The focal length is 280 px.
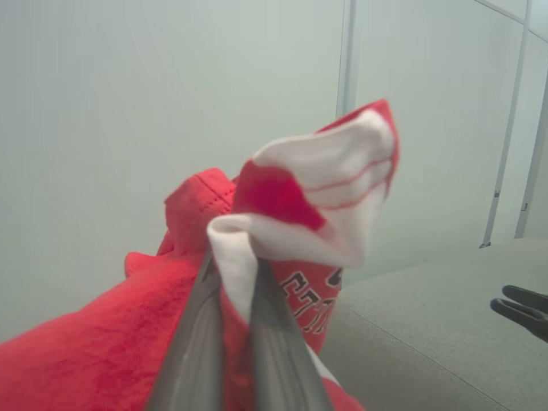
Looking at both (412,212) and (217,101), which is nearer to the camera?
(217,101)

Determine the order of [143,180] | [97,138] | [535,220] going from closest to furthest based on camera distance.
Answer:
[97,138] → [143,180] → [535,220]

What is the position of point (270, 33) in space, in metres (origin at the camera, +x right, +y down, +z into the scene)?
(-0.009, -0.407, 0.652)

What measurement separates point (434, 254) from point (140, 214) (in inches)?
46.68

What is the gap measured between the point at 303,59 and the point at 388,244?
2.347 ft

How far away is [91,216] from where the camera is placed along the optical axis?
1.726 feet

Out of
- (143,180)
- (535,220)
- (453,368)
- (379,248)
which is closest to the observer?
(453,368)

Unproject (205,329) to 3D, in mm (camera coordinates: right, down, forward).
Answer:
(-15, 28, 62)

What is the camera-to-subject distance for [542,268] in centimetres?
77.0

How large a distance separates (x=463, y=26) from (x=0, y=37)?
135.7 centimetres

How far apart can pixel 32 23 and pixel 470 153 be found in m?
1.47

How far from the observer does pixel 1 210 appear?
43.8 cm

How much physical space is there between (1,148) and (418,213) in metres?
1.25

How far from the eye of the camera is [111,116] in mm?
506

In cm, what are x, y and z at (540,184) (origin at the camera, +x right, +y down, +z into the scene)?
(103.4, -8.4, 117.4)

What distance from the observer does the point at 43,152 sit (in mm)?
455

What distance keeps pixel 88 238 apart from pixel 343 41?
0.81m

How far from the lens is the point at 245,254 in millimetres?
71

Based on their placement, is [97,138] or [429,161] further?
[429,161]

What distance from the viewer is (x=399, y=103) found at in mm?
939

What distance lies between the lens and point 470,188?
129.1cm

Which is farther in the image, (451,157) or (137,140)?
(451,157)

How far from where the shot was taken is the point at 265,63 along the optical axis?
2.175ft
